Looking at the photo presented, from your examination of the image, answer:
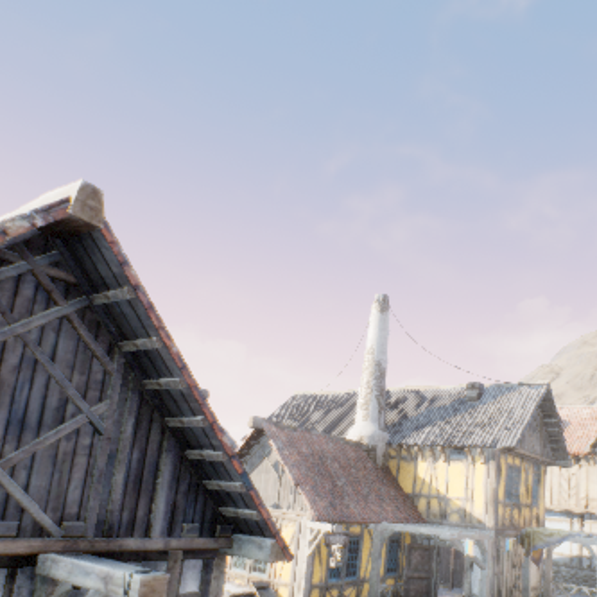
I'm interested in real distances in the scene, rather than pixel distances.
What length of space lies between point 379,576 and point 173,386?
599 inches

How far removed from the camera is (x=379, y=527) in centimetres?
1815

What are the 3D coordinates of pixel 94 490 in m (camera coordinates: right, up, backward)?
(-1.89, -1.84, -5.47)

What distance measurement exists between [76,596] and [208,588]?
5.25 ft

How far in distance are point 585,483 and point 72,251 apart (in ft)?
96.6

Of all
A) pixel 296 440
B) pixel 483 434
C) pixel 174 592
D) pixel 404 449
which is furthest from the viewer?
pixel 404 449

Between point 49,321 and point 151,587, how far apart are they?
2.54 metres

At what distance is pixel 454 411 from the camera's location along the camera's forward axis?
2249 cm

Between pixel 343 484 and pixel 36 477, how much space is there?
14.3m

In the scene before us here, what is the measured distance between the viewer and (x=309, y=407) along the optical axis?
28198 millimetres

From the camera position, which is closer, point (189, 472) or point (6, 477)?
point (6, 477)

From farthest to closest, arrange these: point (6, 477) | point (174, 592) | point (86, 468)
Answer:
1. point (174, 592)
2. point (86, 468)
3. point (6, 477)

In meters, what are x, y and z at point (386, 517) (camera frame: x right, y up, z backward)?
(3.02, -7.56, -18.54)

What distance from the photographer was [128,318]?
5.69 metres

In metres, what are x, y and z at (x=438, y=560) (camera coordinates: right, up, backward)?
(5.17, -9.76, -19.59)

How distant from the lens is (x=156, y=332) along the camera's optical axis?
555cm

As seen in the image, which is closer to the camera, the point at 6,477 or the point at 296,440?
the point at 6,477

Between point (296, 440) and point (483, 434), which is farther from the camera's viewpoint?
point (483, 434)

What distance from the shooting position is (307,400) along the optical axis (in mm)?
29162

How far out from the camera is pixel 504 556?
1915cm

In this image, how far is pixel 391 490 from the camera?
68.0 ft

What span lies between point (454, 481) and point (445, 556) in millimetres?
7255

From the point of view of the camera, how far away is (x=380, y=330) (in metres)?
23.7
